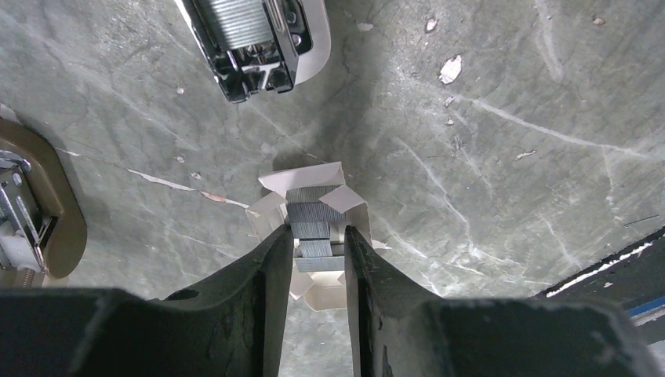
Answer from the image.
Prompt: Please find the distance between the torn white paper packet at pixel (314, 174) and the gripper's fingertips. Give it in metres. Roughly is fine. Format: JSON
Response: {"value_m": 0.03}

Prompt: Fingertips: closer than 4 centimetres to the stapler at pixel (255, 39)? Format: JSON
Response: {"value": false}

